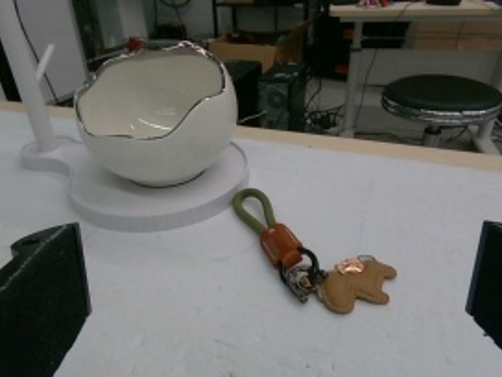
Which one is deeper in the image, the white egg-shaped bowl at 157,100 or the tan bear charm at 353,281? the white egg-shaped bowl
Teleop here, how wide is the white egg-shaped bowl at 157,100 so I can set the jaws in centimetres? 12.5cm
